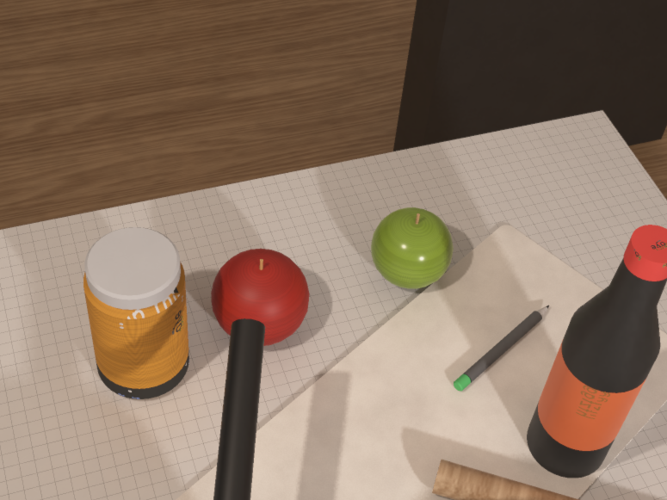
- Quick one: the jar at <137, 311> or the pen at <499, 349>, which is farther out from the camera?
- The pen
- How far into the scene is the bottle at <603, 361>, counting from the camera?
- Roughly 70.1 cm
- Between the jar at <137, 311> and the pen at <499, 349>, how far is it?
- Roughly 29.3 cm
- Let me know the depth of the spot at <262, 328>.
- Roughly 70.3 cm
